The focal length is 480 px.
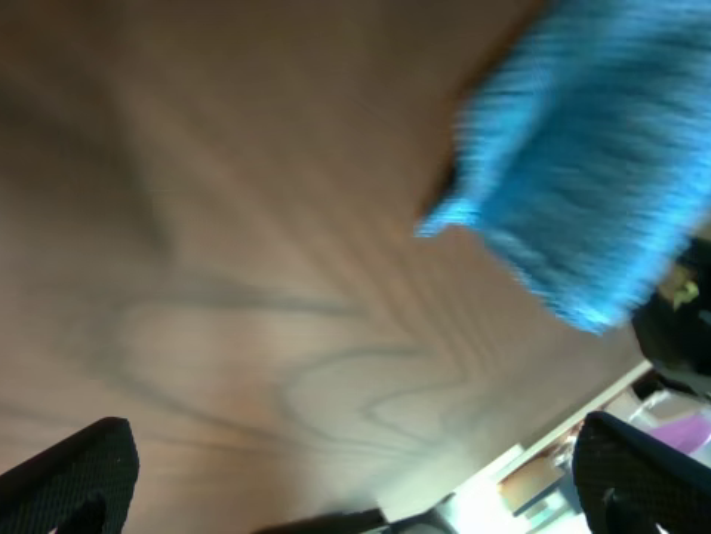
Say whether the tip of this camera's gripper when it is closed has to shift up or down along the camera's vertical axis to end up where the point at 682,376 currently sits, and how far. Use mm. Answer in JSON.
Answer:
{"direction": "down", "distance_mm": 21}

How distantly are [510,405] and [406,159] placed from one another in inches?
18.67

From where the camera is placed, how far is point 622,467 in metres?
0.073

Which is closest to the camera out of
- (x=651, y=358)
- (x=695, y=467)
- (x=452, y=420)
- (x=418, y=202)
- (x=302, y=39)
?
(x=695, y=467)

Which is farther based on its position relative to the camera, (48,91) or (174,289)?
(174,289)

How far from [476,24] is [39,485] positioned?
12.5cm

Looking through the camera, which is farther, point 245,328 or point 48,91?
point 245,328

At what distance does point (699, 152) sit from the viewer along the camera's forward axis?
0.361 feet

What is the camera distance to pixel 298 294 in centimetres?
15.7

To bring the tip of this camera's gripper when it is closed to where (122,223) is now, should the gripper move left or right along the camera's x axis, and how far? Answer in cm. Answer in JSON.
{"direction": "left", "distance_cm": 4.7}

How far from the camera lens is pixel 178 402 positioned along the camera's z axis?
0.544 ft

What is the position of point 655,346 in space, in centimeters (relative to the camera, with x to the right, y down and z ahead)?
(15.4, 4.1, 24.9)

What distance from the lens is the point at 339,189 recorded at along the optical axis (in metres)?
0.131

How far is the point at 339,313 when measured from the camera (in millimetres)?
181

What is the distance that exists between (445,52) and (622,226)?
59 millimetres

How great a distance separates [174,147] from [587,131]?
0.099 metres

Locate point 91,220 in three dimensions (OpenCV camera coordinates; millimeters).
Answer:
(-54, -10, 97)

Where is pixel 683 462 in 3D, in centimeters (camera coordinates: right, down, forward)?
(4.7, 2.8, 6.9)

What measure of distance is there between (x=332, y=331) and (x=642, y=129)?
121 mm

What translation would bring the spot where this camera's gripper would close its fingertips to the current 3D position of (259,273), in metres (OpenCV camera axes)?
(-0.025, -0.032, 0.044)

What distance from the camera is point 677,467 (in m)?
0.068

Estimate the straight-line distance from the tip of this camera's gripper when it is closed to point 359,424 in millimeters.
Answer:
210

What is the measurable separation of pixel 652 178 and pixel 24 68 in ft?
0.414

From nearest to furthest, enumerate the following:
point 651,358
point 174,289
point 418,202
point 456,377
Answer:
point 174,289
point 418,202
point 651,358
point 456,377

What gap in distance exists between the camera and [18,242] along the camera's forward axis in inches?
3.64

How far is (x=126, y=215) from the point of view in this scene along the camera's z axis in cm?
10.1

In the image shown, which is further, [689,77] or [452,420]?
[452,420]
